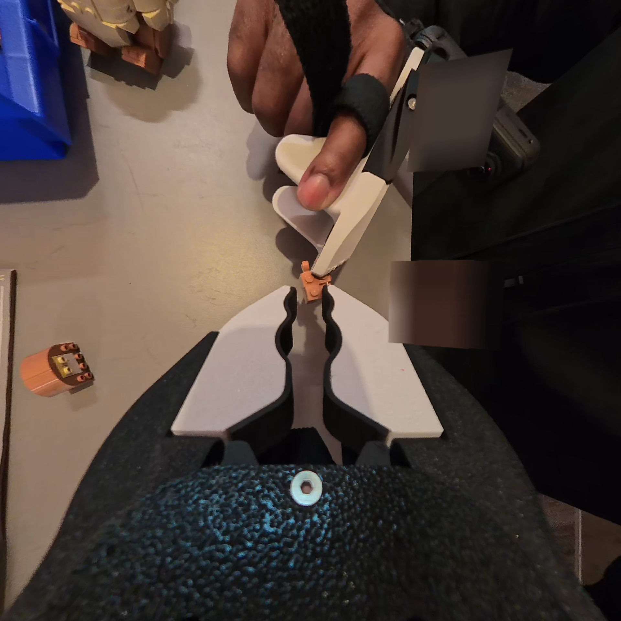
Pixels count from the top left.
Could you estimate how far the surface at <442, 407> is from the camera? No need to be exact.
approx. 3 in
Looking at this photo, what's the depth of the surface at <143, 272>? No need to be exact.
approx. 8 in
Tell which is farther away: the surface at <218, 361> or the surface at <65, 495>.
the surface at <65, 495>
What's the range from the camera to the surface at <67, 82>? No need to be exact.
approx. 8 in
